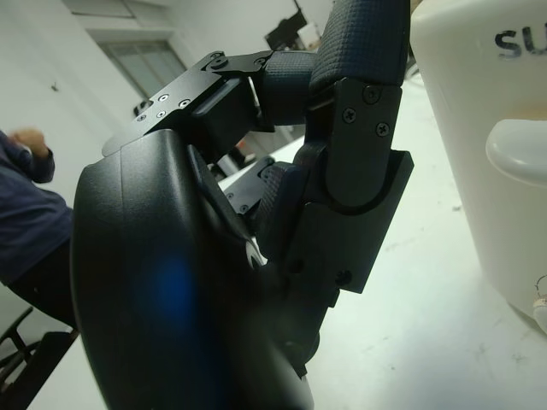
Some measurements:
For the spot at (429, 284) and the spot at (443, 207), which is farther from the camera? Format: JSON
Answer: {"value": "spot at (443, 207)"}
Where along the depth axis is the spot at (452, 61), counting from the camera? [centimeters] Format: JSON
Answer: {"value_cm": 8.3}
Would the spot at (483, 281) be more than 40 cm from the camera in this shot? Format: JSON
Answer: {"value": false}
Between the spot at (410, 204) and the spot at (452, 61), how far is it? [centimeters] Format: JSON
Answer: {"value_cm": 20.7}
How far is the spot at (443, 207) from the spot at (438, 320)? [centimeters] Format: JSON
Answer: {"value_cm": 11.3}
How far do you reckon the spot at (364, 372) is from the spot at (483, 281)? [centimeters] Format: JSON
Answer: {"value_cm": 9.9}
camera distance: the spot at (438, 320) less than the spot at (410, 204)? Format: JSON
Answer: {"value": true}
